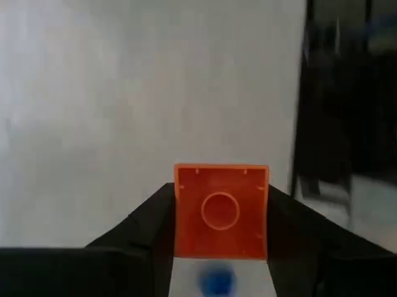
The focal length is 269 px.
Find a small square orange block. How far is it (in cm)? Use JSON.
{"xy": [221, 210], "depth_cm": 8.8}
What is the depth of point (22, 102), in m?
0.224
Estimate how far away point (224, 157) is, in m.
0.331
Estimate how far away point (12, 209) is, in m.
0.223
